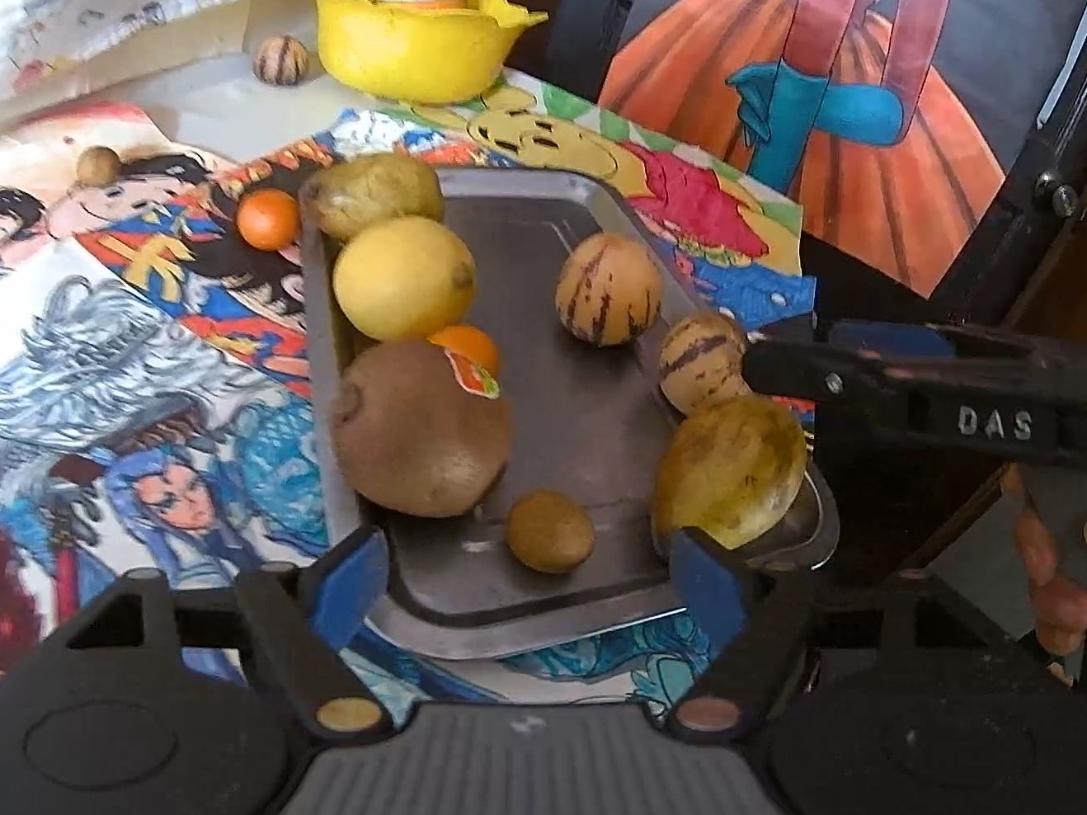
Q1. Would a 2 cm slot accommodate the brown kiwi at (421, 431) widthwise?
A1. No

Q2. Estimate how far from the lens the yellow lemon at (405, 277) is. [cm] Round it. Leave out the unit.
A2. 23

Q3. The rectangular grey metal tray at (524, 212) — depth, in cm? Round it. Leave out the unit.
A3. 37

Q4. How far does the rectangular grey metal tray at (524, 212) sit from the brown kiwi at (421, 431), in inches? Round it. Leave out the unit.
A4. 9

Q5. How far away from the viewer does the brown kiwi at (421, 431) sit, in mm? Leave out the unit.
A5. 175

